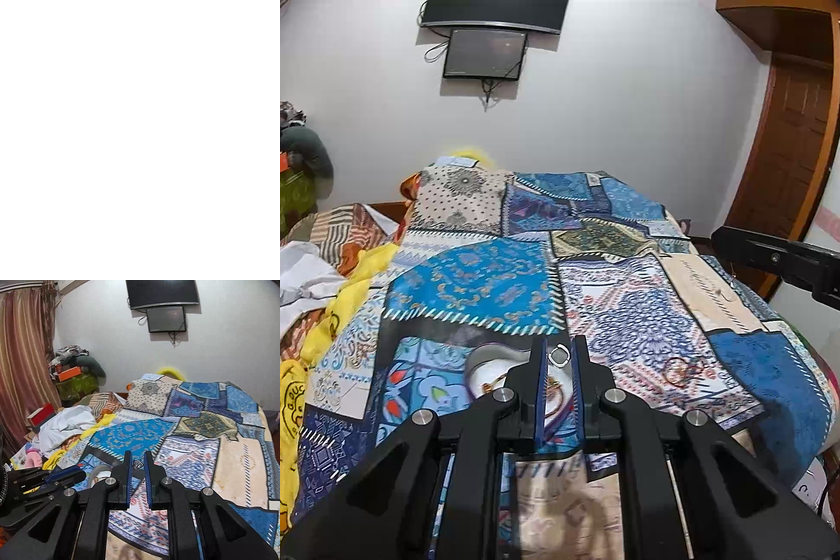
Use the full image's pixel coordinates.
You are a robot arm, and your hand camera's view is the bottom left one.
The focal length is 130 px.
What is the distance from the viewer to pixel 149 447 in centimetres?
38.1

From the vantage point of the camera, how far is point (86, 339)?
1.540m

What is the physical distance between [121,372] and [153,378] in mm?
1030

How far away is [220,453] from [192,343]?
4.318ft

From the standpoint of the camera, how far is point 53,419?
2.725 ft

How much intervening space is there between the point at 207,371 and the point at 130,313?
1114 millimetres

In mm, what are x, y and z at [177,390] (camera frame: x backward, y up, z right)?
(-723, 169, 212)

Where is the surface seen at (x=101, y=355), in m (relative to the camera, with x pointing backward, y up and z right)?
(-1.629, 0.883, -0.525)

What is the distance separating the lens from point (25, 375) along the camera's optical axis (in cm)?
121.9

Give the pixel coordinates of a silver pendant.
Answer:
[138, 464]

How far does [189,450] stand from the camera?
34.8cm

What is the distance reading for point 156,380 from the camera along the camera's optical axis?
76.6 cm

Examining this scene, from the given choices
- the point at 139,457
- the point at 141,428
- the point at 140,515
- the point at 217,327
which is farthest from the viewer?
the point at 217,327

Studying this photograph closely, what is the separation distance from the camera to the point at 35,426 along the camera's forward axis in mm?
941

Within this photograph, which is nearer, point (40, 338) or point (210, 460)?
point (210, 460)

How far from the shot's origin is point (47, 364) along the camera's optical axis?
150.3 cm

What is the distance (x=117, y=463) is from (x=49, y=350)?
7.172 feet

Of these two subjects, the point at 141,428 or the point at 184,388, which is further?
the point at 184,388
